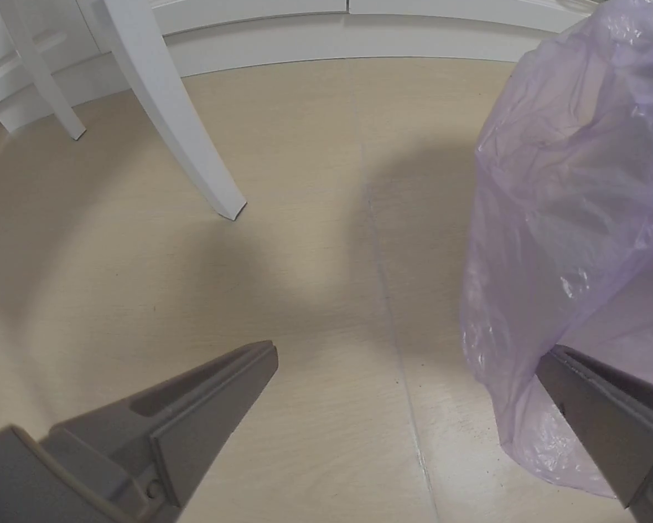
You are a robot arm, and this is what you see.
Query: From where this photo was taken, how far away is the spot at pixel (148, 303)?
Result: 28.7 centimetres.
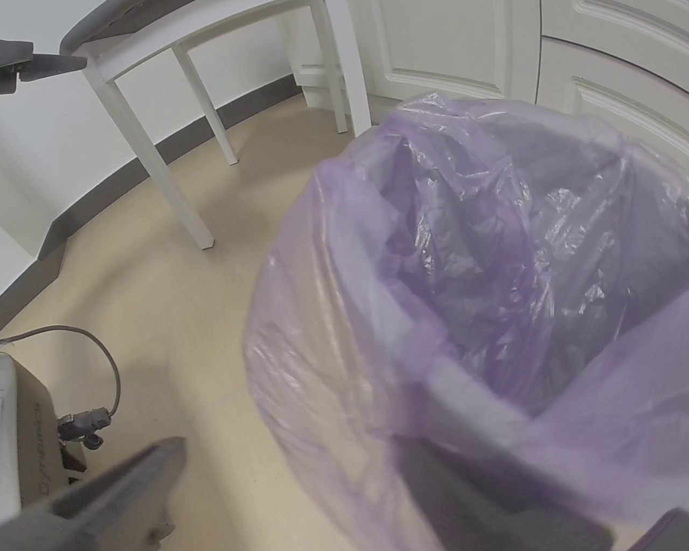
Query: From where this photo was taken, how far away is the spot at pixel (373, 106)?
Result: 71.9 centimetres.
